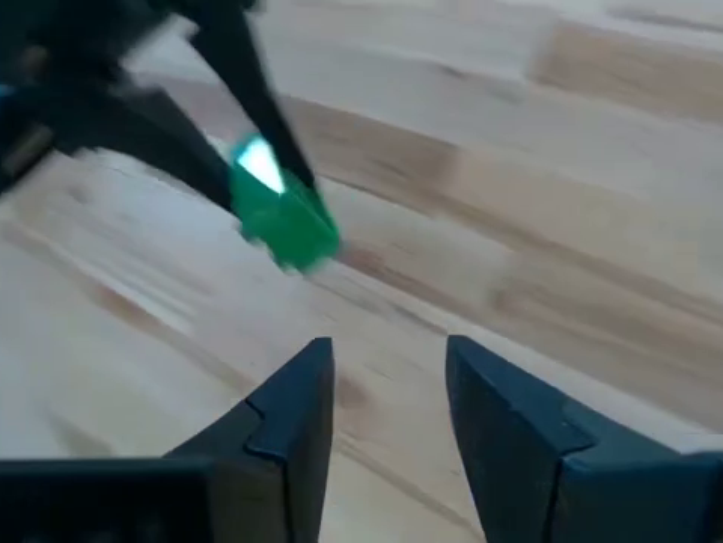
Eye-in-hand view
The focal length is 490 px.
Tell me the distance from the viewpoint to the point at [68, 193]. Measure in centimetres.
39.7 cm
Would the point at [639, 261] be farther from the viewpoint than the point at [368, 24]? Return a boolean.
false
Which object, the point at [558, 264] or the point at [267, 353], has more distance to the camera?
the point at [267, 353]
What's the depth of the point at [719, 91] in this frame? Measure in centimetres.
23.9 cm
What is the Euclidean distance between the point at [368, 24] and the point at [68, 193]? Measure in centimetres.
27.7 cm
